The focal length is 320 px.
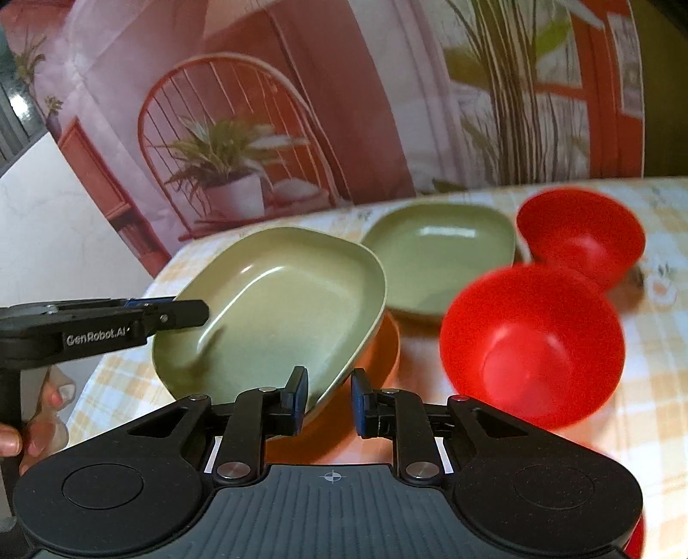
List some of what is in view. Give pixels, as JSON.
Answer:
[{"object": "orange dish", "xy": [383, 348]}]

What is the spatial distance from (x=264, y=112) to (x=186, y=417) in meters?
0.503

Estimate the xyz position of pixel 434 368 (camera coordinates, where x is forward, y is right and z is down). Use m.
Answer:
(0.226, 0.076, 0.051)

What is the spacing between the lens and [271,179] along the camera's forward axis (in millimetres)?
546

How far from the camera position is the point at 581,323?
16.7 cm

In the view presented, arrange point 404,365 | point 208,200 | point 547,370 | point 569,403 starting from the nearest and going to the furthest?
point 569,403, point 547,370, point 404,365, point 208,200

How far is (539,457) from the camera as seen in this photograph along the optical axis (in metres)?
0.053

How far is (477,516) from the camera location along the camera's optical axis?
41mm

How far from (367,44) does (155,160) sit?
19.38 inches

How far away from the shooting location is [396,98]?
0.381 metres

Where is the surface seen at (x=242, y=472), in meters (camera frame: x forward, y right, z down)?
(0.055, -0.018, 0.034)

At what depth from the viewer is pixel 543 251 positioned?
0.247 metres

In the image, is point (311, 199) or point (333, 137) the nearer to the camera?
point (333, 137)

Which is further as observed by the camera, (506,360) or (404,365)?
(404,365)

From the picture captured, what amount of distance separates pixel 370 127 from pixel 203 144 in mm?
312

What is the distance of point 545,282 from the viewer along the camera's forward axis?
7.36 inches

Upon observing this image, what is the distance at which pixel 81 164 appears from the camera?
624 mm

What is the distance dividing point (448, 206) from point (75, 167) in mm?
950
